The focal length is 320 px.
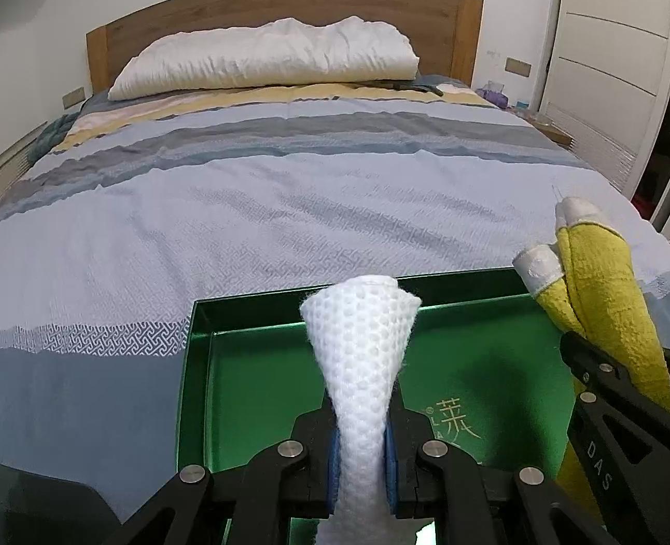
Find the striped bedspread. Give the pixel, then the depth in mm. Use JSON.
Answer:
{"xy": [279, 206], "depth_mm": 328}

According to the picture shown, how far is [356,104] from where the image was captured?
0.709 metres

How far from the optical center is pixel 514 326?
208 millimetres

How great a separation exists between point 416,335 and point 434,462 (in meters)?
0.145

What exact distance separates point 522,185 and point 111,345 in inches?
20.86

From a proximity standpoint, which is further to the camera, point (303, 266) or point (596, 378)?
point (303, 266)

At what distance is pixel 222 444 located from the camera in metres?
0.152

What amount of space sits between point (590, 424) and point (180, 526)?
0.116 m

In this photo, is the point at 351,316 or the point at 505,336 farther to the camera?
the point at 505,336

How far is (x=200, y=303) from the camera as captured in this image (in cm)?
19.3

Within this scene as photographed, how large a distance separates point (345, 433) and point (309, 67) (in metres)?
1.007

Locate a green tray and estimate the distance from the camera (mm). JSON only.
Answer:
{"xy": [204, 372], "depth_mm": 181}

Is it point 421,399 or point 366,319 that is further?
point 421,399

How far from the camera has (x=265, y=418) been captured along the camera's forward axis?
0.165 meters

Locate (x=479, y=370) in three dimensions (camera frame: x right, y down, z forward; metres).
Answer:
(0.093, 0.061, 0.183)

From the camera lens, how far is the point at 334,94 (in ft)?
2.651

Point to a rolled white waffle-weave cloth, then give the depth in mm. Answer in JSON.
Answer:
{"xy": [362, 372], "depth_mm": 96}

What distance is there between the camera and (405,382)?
18.0 cm

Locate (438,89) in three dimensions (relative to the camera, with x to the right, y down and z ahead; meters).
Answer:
(0.338, -0.640, 0.927)

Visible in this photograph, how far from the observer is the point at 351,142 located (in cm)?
48.4
